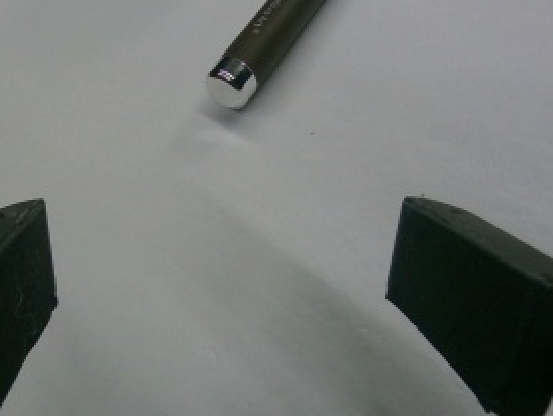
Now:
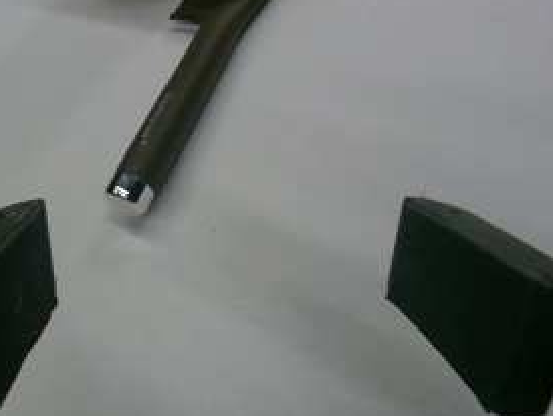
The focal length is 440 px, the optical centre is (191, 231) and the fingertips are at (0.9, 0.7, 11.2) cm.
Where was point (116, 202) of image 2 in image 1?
[216, 88]
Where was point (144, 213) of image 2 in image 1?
[242, 105]
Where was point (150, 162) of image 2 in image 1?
[260, 50]
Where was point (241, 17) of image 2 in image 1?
out of view
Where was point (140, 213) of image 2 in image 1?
[238, 104]
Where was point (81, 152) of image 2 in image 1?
[177, 44]
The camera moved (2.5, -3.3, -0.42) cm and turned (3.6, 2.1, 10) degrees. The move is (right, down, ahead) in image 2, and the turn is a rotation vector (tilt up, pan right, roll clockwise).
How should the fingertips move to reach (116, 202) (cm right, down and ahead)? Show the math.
Match in image 1: (216, 88)
Lens distortion: small
With the camera's turn undone = (216, 88) rotated by (-3.6, -2.1, -10) degrees = (177, 117)
Disparity in y = 117 − 202 = -85 px
Pixels from centre = 117 − 231 = -114 px
Depth = (focal length × move down − pixels from centre × move ahead) / disparity = (440 × (-3.3) − (-114) × (-0.42)) / (-85) = (-1452 − 47.88) / (-85) = -1499.88 / (-85) = 17.6 cm
Right of the camera = (x − centre x) × depth / focal length = (116 − 191) × 17.6 / 440 = -3.0 cm
Down from the camera = (y − centre y) × depth / focal length = (202 − 231) × 17.6 / 440 = -1.2 cm
From the fingertips = (right, down, depth) − fingertips = (-3.0, -1.2, 17.6) − (0.9, 0.7, 11.2) = (-3.9, -1.9, 6.4) cm
Would the fingertips close on that exact spot? no
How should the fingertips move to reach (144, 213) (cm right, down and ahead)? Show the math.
Match in image 1: (242, 105)
Lens distortion: small
With the camera's turn undone = (242, 105) rotated by (-3.6, -2.1, -10) degrees = (205, 129)
Disparity in y = 129 − 213 = -84 px
Pixels from centre = 129 − 231 = -102 px
Depth = (focal length × move down − pixels from centre × move ahead) / disparity = (440 × (-3.3) − (-102) × (-0.42)) / (-84) = (-1452 − 42.84) / (-84) = -1494.84 / (-84) = 17.8 cm
Right of the camera = (x − centre x) × depth / focal length = (144 − 191) × 17.8 / 440 = -1.9 cm
Down from the camera = (y − centre y) × depth / focal length = (213 − 231) × 17.8 / 440 = -0.7 cm
From the fingertips = (right, down, depth) − fingertips = (-1.9, -0.7, 17.8) − (0.9, 0.7, 11.2) = (-2.8, -1.4, 6.6) cm
Would the fingertips close on that exact spot? no
